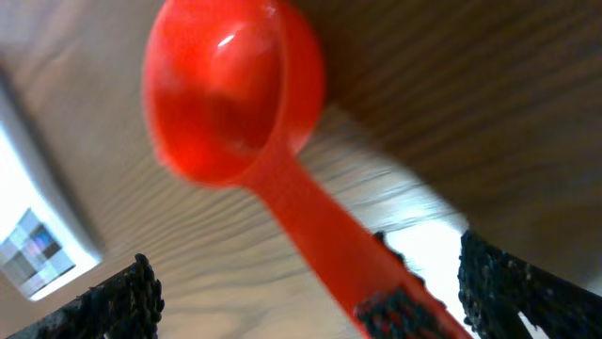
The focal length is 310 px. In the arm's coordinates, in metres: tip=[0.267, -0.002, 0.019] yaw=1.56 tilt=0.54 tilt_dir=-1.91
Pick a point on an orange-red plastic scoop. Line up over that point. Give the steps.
Orange-red plastic scoop: pixel (235, 67)
Spot straight below the gripper: (341, 234)
Error right in the picture ≈ -0.042 m
Error up in the picture ≈ 0.065 m
Picture right, in the arm's axes = (cos(yaw), sin(yaw)) = (cos(1.56), sin(1.56)) = (0.011, 1.000)
Picture up, in the arm's axes = (-sin(yaw), cos(yaw)) = (-1.000, 0.011)
Move = error right × picture right + error up × picture up = -0.042 × (0.011, 1.000) + 0.065 × (-1.000, 0.011) = (-0.065, -0.041) m
Target = tip + move = (0.267, -0.002) + (-0.065, -0.041) = (0.202, -0.043) m
Distance to move = √((-0.065)² + (-0.041)²) = 0.077 m
Lined up before moving (within 0.02 m)? 0.077 ≥ 0.02, so no
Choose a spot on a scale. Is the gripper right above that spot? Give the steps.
Scale: pixel (49, 250)
Spot straight below the gripper: (341, 234)
Error right in the picture ≈ -0.237 m
Error up in the picture ≈ -0.068 m
Picture right, in the arm's axes = (cos(yaw), sin(yaw)) = (cos(1.56), sin(1.56)) = (0.011, 1.000)
Picture up, in the arm's axes = (-sin(yaw), cos(yaw)) = (-1.000, 0.011)
Move = error right × picture right + error up × picture up = -0.237 × (0.011, 1.000) + (-0.068) × (-1.000, 0.011) = (0.065, -0.238) m
Target = tip + move = (0.267, -0.002) + (0.065, -0.238) = (0.332, -0.240) m
Distance to move = √(0.065² + (-0.238)²) = 0.247 m
Lined up (within 0.02 m)? 0.247 ≥ 0.02, so no
